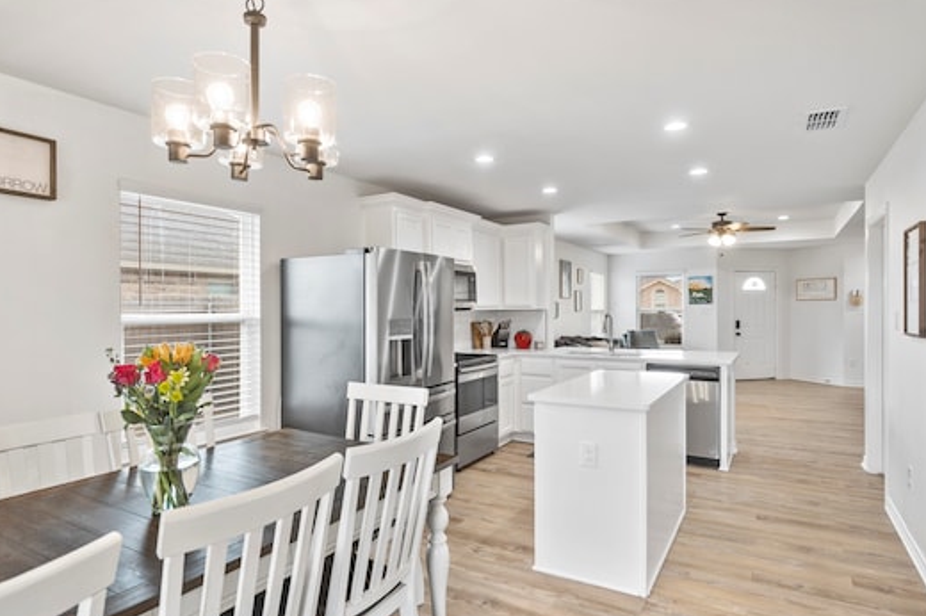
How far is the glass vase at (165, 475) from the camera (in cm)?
165.3
